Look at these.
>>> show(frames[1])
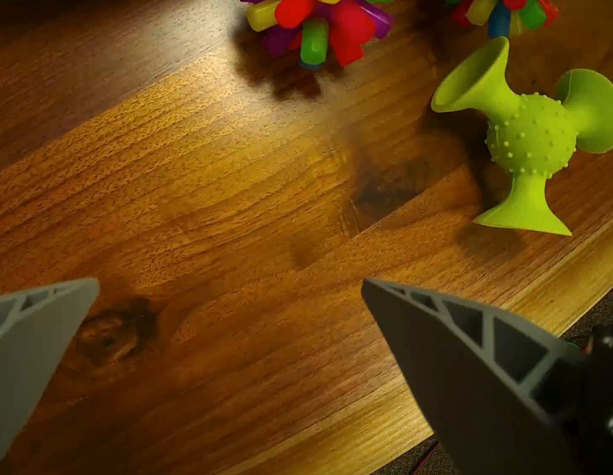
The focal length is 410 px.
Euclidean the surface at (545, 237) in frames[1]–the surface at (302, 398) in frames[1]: 17.8 centimetres
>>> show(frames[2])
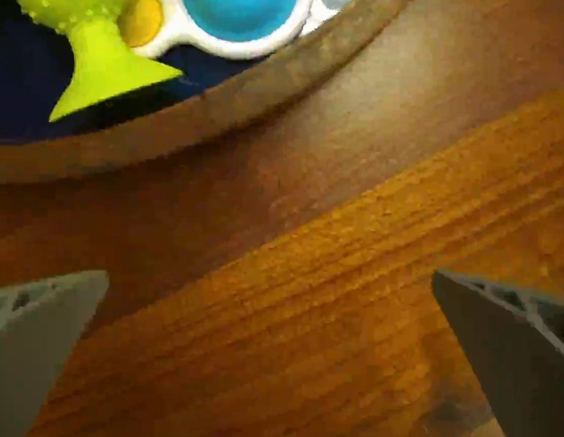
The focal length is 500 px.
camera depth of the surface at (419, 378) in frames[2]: 23.5 centimetres
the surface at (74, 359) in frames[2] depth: 22.8 centimetres
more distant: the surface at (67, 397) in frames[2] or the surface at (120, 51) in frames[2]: the surface at (67, 397) in frames[2]
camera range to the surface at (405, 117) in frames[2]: 21.9 centimetres
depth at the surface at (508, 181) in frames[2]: 22.5 centimetres
